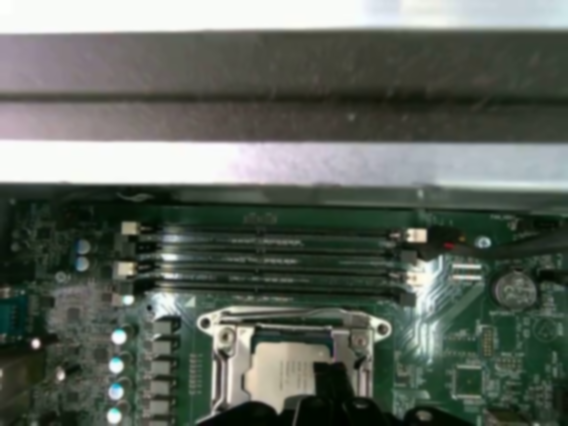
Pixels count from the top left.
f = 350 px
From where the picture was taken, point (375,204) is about 18 centimeters away.
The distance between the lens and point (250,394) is 18 centimeters.
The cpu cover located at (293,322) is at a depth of 19 centimeters.
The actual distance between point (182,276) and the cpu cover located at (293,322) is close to 6 centimeters.
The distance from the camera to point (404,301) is 17 centimeters.
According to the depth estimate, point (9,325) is 19 centimeters from the camera.
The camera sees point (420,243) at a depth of 17 centimeters.
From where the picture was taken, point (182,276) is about 19 centimeters away.
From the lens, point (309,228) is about 19 centimeters away.
